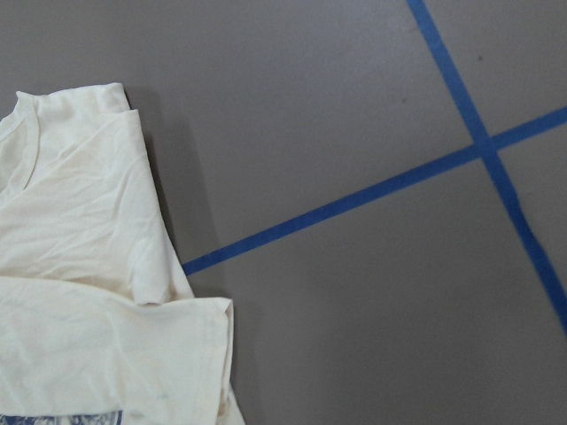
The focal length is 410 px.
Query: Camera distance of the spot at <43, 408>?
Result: 34.5cm
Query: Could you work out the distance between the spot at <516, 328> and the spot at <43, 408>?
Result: 37.1cm
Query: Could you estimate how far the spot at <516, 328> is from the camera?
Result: 25.3cm
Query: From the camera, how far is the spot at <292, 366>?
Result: 29.1cm
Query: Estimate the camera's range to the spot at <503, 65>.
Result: 26.5cm
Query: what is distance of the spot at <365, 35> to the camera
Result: 29.2cm
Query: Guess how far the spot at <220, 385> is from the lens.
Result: 29.2cm
